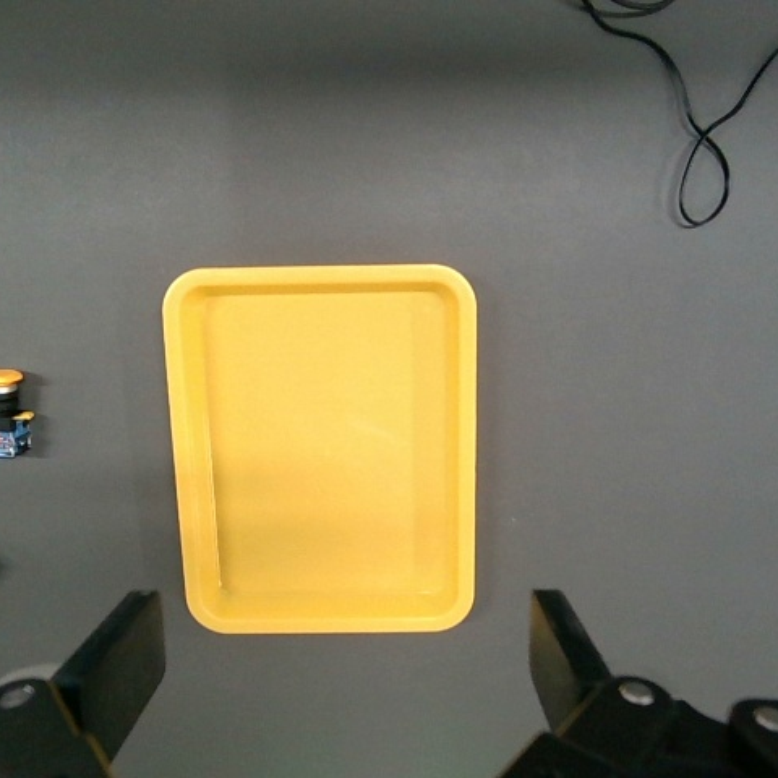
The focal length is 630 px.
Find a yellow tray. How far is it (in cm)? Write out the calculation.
Position in the image: (323, 381)
Edge pixels: (320, 268), (320, 631)
Size in pixels = 631 − 268 = 363 px
True size ≈ 33.1 cm
Distance = focal length × true size ÷ size in pixels = 630 × 33.1 ÷ 363 = 57.4 cm
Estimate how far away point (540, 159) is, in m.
0.532
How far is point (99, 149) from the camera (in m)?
0.537
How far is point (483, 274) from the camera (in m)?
0.550
